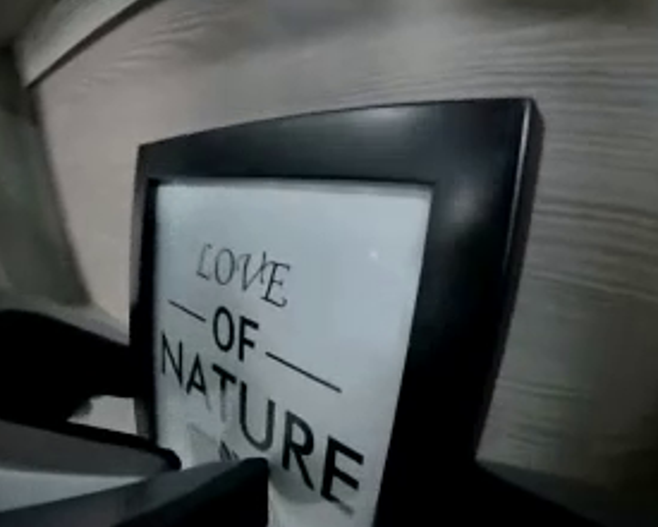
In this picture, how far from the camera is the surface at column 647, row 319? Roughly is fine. 10 centimeters, roughly.
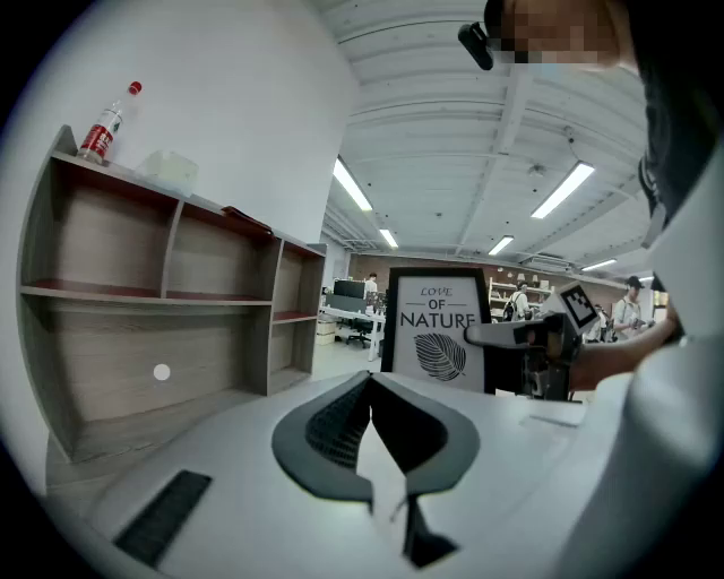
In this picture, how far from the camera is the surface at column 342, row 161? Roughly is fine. 157 centimeters, roughly.
